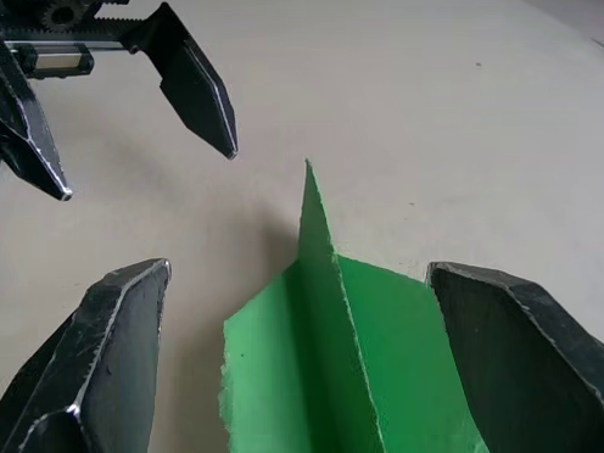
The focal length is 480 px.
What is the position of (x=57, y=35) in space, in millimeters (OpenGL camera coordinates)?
(-91, 71, -170)

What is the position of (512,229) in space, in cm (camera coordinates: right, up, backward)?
(9.4, -0.1, -21.9)

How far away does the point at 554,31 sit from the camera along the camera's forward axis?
0.36 metres

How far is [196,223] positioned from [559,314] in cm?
17.6

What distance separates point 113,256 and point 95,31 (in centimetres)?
9.6

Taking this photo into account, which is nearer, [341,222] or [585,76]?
[341,222]

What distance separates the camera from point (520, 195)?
0.23 metres

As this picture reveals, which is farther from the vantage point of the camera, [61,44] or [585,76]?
[585,76]

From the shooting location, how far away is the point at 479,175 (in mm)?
245

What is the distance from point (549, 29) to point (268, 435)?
361 millimetres

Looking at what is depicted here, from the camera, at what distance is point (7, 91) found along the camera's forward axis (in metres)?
0.13

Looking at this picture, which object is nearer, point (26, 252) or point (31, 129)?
point (31, 129)

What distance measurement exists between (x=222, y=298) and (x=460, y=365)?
122mm

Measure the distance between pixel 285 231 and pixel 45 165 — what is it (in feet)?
0.38

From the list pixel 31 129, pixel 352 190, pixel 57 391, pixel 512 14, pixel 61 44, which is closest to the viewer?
pixel 57 391

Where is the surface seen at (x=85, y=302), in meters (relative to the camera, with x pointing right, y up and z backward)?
(-0.034, -0.012, -0.073)

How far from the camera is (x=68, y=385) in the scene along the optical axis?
0.06 meters

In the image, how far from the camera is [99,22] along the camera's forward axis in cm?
18.8

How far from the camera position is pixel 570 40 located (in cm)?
35.1

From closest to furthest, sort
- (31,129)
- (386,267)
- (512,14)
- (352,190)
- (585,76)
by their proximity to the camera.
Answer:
(31,129), (386,267), (352,190), (585,76), (512,14)

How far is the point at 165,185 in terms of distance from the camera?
0.24 m

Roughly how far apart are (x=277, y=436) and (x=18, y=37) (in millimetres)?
159

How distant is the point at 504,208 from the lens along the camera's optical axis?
228mm
